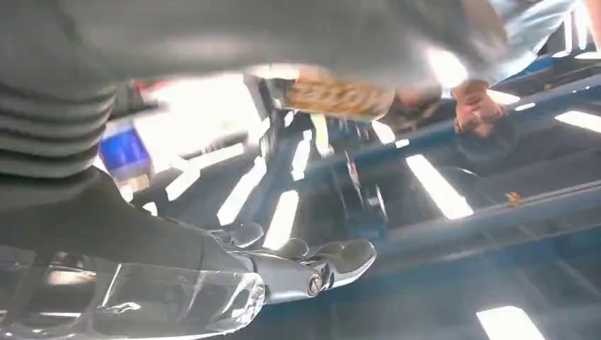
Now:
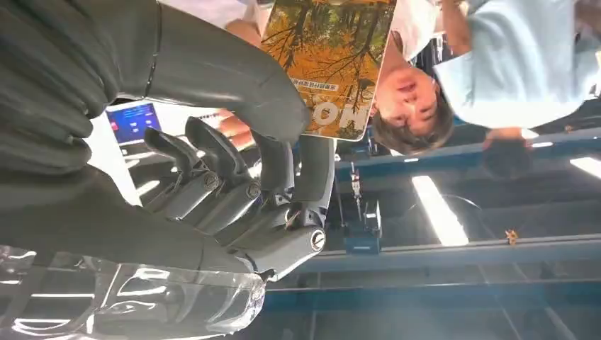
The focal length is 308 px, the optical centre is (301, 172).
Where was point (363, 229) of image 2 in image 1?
[368, 215]
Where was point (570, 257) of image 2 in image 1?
[573, 208]
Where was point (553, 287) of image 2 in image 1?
[562, 239]
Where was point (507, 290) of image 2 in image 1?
[518, 251]
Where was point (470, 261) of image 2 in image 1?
[477, 228]
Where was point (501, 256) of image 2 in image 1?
[506, 218]
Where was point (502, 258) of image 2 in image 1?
[508, 220]
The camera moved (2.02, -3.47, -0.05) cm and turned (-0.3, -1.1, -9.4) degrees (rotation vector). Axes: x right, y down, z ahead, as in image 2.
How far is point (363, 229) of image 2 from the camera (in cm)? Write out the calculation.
Match in image 1: (368, 215)
Lens distortion: small
Corrected for the turn = (368, 215) rotated by (0.3, 1.1, 9.4) degrees = (366, 224)
Shift in y = 224 − 229 = -5 px, too small to triangulate
Estimated depth ≈ 222.6 cm
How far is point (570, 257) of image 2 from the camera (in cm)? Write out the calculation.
Match in image 1: (573, 208)
Lens distortion: small
Corrected for the turn = (573, 208) rotated by (0.3, 1.1, 9.4) degrees = (574, 252)
Shift in y = 252 − 257 = -5 px, too small to triangulate
Estimated depth ≈ 209.6 cm
